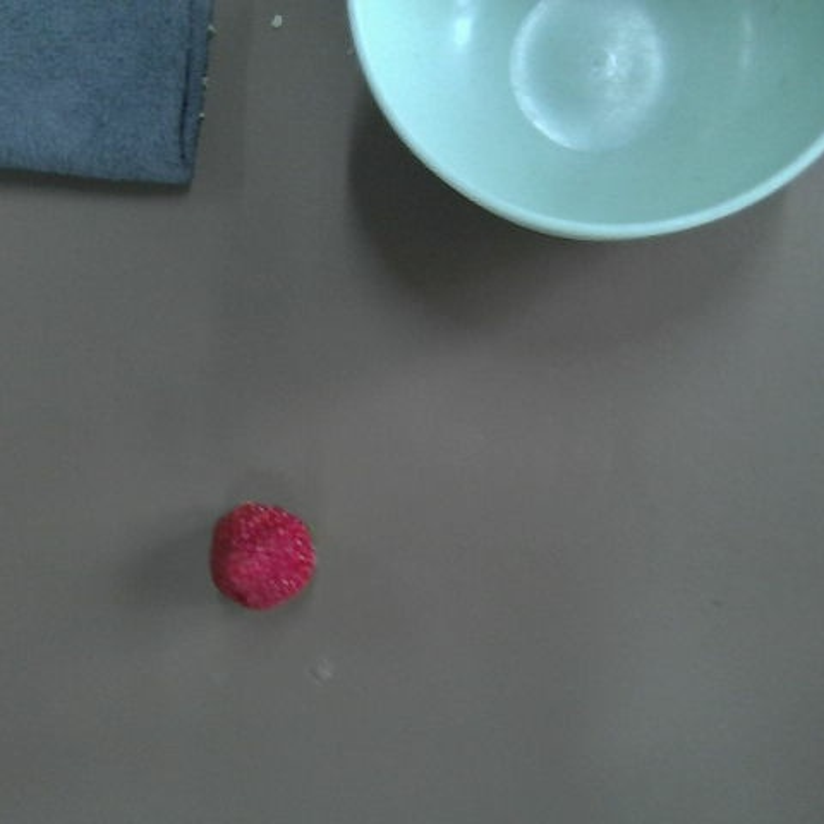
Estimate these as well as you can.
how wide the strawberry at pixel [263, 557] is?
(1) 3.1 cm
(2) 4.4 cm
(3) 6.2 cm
1

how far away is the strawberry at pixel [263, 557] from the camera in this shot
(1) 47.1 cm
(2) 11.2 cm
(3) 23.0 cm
3

